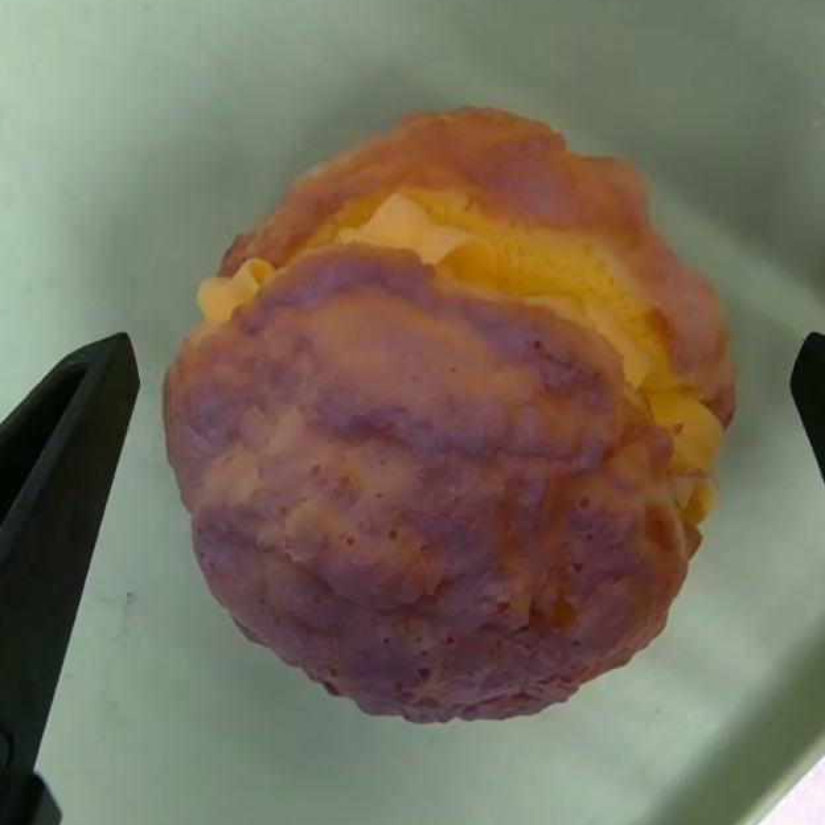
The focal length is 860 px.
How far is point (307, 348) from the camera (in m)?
0.082
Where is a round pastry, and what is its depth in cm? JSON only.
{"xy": [448, 385], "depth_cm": 7.8}
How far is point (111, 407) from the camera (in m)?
0.110
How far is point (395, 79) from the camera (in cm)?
12.6
